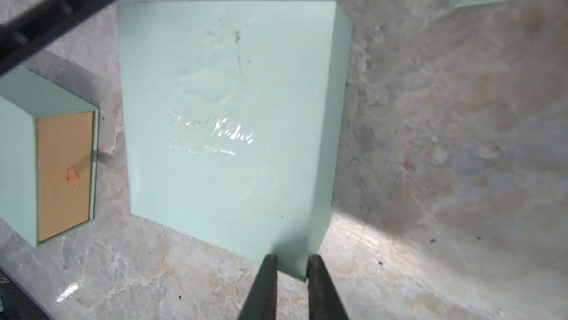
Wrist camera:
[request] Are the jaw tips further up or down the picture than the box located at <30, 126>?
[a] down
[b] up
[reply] a
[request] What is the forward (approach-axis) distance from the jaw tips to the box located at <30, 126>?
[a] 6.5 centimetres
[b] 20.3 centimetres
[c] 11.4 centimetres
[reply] a
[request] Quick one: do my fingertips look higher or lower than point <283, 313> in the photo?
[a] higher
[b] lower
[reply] a
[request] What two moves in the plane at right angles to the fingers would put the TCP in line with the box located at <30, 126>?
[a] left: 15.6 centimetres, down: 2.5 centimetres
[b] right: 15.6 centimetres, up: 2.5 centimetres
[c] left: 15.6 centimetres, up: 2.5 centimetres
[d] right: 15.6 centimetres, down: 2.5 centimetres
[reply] c
